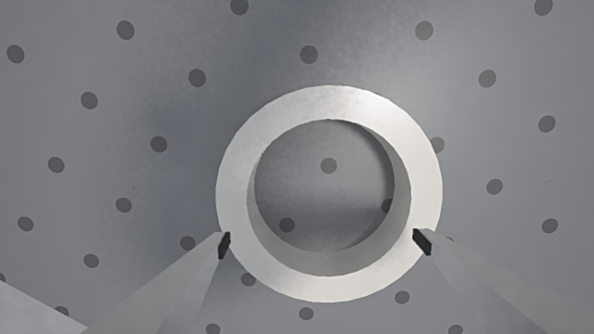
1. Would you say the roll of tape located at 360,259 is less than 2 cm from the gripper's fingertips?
nope
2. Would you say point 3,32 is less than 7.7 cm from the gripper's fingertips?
nope
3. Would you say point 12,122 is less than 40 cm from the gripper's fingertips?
yep
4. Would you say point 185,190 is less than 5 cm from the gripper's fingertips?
nope
